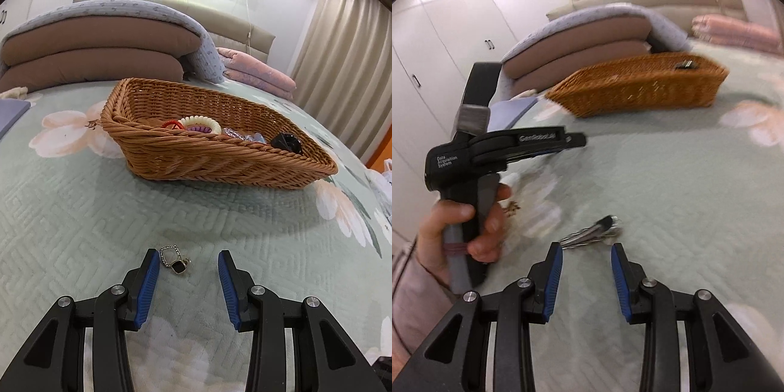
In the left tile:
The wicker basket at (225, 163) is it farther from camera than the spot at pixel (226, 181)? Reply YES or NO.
NO
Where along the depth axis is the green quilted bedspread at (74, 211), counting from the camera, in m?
0.128m
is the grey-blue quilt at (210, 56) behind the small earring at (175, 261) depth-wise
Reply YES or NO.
YES
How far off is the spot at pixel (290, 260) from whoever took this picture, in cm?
15.2cm
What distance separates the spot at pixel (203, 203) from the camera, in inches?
6.7in
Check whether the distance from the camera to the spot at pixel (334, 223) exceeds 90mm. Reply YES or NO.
YES
